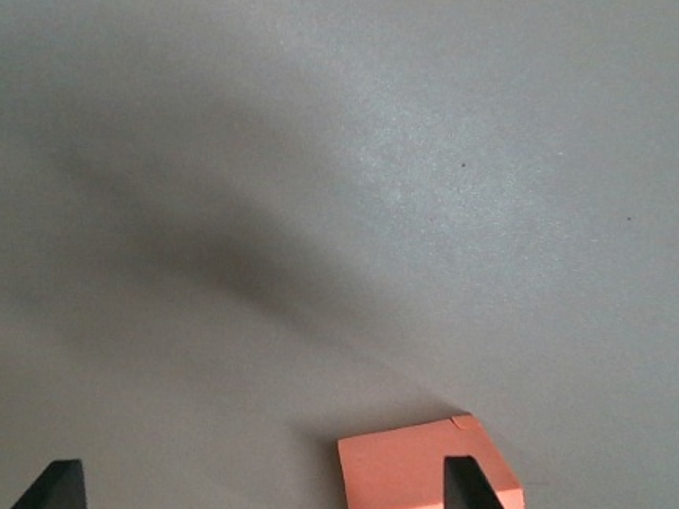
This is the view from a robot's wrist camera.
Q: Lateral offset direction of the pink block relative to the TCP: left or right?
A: right
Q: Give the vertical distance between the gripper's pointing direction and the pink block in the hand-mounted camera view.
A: down by 3.7cm
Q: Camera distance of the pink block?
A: about 24.2cm
